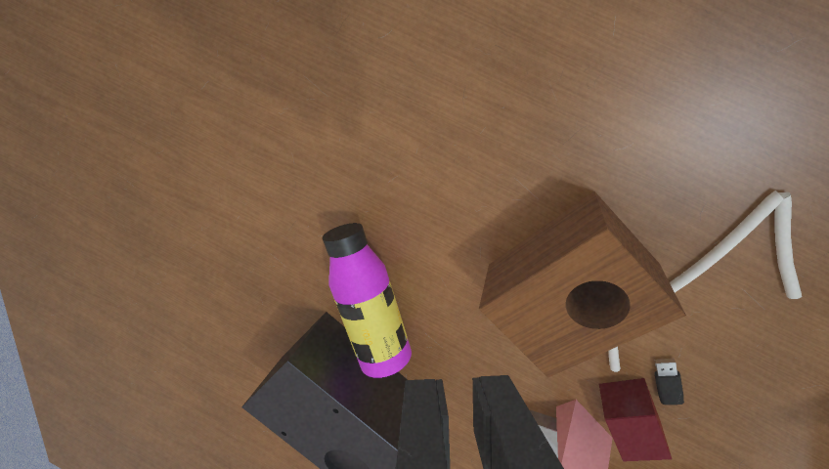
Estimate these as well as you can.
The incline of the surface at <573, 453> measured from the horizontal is 72 deg.
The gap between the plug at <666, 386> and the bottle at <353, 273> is 18.0cm.
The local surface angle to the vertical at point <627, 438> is 90 deg.
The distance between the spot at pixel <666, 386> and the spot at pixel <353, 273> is 23.7cm.
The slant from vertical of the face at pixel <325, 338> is 0 deg.
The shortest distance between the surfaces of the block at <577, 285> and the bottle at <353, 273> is 7.3cm.
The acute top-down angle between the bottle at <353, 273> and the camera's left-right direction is 76 deg.
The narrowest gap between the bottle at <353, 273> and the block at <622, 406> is 14.7cm.
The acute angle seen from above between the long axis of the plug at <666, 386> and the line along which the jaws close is 71 deg.
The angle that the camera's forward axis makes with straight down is 32 deg.
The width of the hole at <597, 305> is 3.2cm.
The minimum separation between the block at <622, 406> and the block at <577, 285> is 6.7cm.
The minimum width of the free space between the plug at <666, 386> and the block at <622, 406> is 0.5cm.
